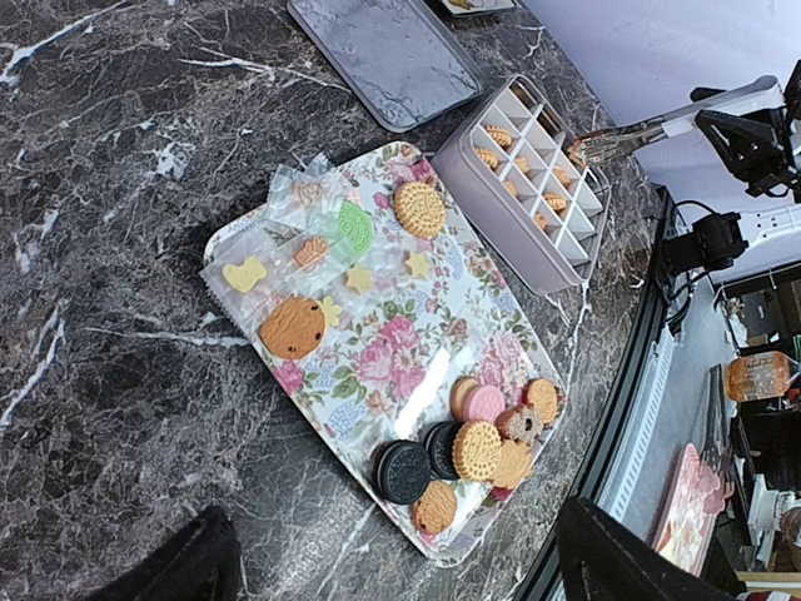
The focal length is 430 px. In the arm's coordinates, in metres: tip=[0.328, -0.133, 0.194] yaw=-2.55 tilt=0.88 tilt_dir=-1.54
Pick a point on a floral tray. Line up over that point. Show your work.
Floral tray: at (371, 388)
Going straight down, the gripper lands at: (239, 465)
Error right in the picture ≈ 0.090 m
Error up in the picture ≈ 0.053 m
Picture right, in the arm's axes = (cos(yaw), sin(yaw)) = (cos(-2.55), sin(-2.55)) = (-0.830, -0.558)
Picture up, in the arm's axes = (-sin(yaw), cos(yaw)) = (0.558, -0.830)
Move = error right × picture right + error up × picture up = 0.090 × (-0.830, -0.558) + 0.053 × (0.558, -0.830) = (-0.045, -0.094) m
Target = tip + move = (0.328, -0.133) + (-0.045, -0.094) = (0.283, -0.227) m
Distance to move = √((-0.045)² + (-0.094)²) = 0.104 m
Lined up already (within 0.02 m)? 0.104 ≥ 0.02, so no
